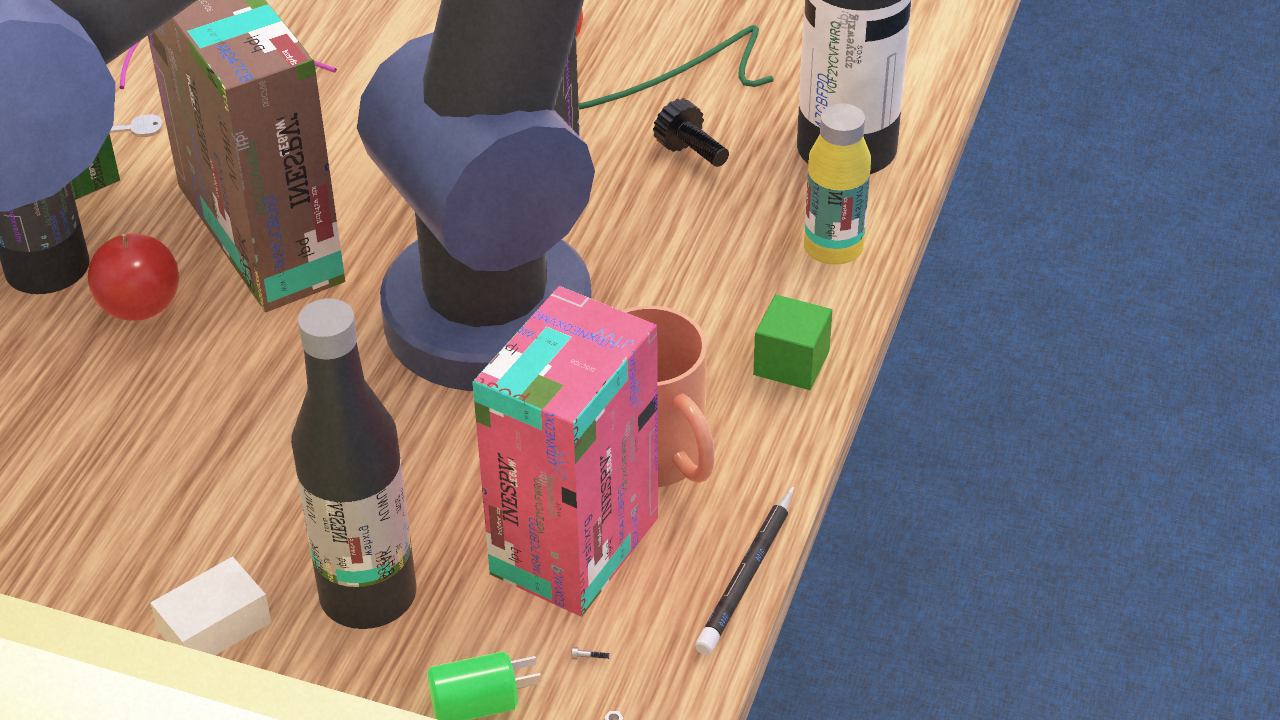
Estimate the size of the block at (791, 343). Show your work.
True size ~ 5.6 cm
Endpoints: (781, 382), (803, 301)
Apparent size = sqrt((803 - 781)**2 + (382 - 301)**2) = 84 px
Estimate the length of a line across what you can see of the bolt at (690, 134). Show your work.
True size ~ 6.2 cm
Endpoints: (661, 112), (725, 160)
Apparent size = sqrt((725 - 661)**2 + (160 - 112)**2) = 80 px
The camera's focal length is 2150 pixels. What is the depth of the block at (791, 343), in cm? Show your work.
Distance = focal length * true size / apparent size = 2150 * 5.6 / 84 = 143.3 cm
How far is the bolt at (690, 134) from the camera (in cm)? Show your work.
Distance = focal length * true size / apparent size = 2150 * 6.2 / 80 = 166.6 cm
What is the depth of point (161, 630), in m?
1.292
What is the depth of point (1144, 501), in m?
2.478
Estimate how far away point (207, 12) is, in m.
1.422
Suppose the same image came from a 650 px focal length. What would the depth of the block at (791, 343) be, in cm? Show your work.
Distance = focal length * true size / apparent size = 650 * 5.6 / 84 = 43.3 cm
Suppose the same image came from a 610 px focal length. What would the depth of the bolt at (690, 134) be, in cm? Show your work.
Distance = focal length * true size / apparent size = 610 * 6.2 / 80 = 47.3 cm
